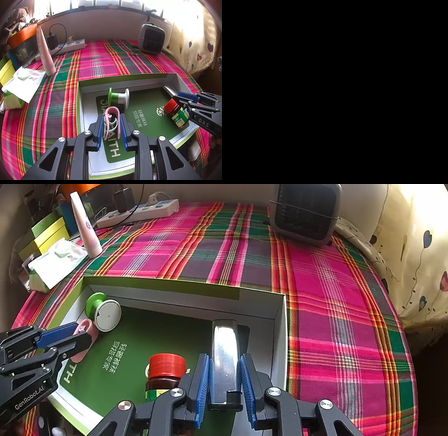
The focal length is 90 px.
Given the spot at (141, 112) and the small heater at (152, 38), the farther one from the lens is the small heater at (152, 38).
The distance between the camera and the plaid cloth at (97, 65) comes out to 230 mm.
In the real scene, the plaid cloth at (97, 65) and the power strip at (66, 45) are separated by 206 mm, point to point.
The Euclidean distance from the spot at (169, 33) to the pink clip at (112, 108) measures 612 mm.
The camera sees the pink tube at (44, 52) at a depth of 145 mm.
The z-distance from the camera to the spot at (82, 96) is 154 mm.
